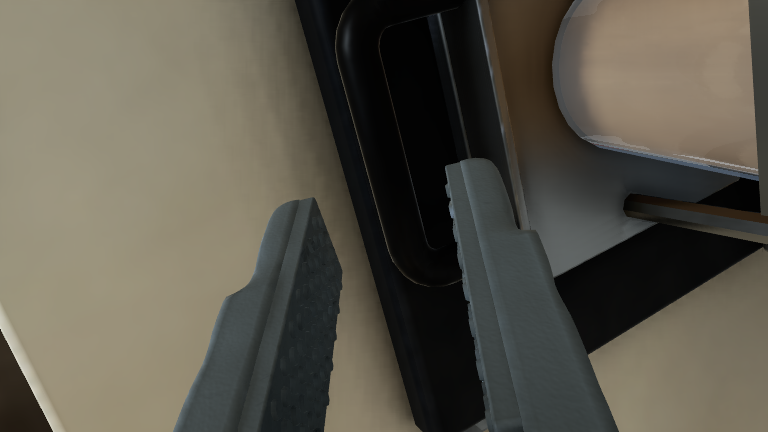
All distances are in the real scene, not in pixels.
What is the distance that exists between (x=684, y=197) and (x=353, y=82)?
0.544ft

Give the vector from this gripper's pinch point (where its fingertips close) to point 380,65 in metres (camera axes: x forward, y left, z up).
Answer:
(0.011, 0.003, 0.035)

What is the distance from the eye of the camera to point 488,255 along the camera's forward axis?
9.3cm

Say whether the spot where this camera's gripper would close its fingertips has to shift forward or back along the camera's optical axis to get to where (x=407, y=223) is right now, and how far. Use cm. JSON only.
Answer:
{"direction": "forward", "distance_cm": 2.2}

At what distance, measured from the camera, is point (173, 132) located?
0.585 ft

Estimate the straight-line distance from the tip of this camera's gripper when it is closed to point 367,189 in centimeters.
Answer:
4.6

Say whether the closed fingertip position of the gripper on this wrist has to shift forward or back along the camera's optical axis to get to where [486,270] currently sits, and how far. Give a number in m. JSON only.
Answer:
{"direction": "back", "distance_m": 0.056}

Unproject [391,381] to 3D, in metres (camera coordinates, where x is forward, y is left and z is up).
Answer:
(0.230, -0.003, -0.065)

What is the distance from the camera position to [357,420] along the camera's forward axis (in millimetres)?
226

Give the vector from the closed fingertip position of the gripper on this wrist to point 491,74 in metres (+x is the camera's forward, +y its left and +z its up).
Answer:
(0.023, -0.029, 0.035)

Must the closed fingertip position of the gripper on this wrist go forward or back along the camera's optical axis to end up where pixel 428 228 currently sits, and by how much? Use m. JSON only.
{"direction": "forward", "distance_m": 0.057}

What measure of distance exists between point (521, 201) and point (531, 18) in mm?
64

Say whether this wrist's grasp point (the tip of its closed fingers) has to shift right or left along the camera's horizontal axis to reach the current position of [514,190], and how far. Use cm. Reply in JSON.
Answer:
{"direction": "right", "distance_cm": 3.8}

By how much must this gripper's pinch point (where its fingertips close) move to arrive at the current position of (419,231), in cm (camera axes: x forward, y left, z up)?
(2.5, -0.9, -1.0)

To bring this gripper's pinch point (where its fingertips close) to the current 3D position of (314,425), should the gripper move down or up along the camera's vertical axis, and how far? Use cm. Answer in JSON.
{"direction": "down", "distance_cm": 4.0}

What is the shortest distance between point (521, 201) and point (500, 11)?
0.206 feet

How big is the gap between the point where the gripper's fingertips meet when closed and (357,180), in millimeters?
48

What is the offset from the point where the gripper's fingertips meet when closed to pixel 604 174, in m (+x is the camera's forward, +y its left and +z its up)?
(0.077, -0.083, 0.010)

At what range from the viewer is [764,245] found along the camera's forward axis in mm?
294

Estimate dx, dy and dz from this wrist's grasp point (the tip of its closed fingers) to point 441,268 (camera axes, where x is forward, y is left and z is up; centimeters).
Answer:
(3.0, -1.6, -2.2)
